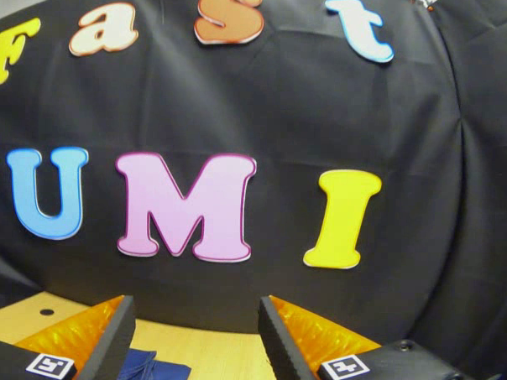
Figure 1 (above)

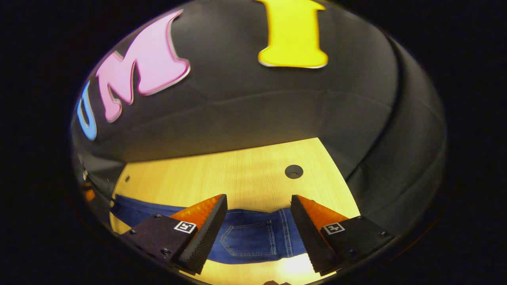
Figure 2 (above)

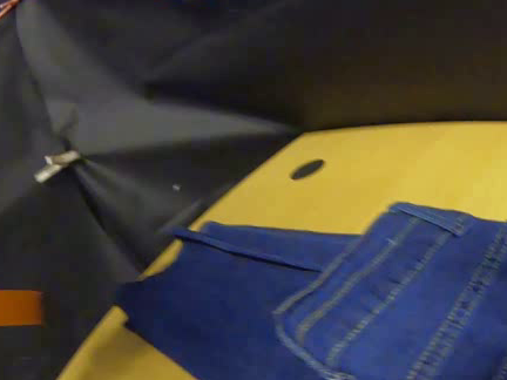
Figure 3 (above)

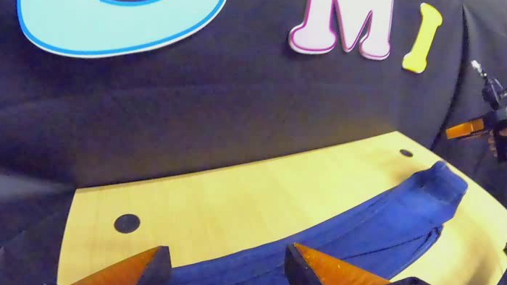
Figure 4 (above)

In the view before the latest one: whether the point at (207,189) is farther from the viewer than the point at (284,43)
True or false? true
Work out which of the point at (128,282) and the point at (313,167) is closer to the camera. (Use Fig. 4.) point at (128,282)
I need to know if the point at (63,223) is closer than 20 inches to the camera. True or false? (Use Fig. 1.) false
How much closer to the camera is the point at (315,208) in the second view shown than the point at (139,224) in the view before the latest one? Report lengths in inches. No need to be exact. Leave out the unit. 32
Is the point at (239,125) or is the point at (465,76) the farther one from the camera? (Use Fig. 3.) point at (239,125)
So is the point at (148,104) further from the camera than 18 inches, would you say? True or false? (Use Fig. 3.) true
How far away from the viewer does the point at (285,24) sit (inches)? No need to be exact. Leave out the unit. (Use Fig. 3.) 18
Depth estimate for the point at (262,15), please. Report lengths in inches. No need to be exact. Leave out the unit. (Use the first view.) 24
